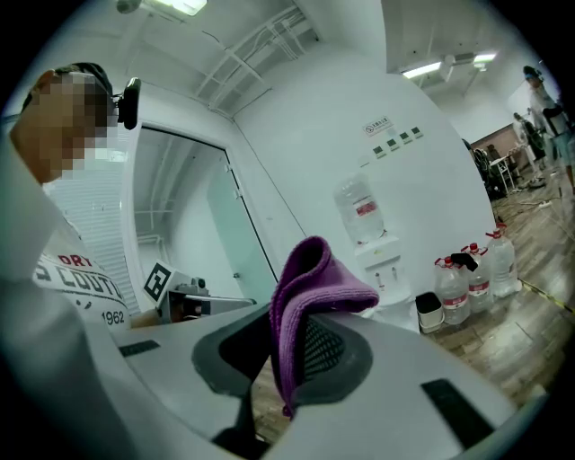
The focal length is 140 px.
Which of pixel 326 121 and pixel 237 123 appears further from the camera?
pixel 237 123

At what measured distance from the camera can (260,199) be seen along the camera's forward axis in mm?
1366

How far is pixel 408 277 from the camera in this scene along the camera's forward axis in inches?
26.32

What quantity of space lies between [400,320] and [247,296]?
159.3cm

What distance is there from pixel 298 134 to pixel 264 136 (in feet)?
1.468

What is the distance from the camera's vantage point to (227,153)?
1311 millimetres

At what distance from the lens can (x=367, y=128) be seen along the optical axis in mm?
857

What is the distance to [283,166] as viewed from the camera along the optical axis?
1.283m

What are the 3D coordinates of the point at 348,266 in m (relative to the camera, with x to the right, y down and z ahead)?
(0.511, 0.281, 1.089)

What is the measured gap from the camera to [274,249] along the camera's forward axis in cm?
123.6

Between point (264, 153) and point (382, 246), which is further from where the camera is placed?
point (264, 153)

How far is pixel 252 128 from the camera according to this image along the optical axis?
4.693 feet

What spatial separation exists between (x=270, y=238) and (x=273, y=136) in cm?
111.9

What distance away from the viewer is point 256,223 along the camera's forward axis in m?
1.203

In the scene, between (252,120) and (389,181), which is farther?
(252,120)

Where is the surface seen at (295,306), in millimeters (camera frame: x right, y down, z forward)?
(5, 49, 84)

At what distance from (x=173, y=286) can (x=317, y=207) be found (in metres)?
1.139

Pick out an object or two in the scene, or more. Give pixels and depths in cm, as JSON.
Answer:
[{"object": "cloth", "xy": [305, 296], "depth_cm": 8.6}, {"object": "dispenser", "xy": [381, 260], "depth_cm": 73.5}]
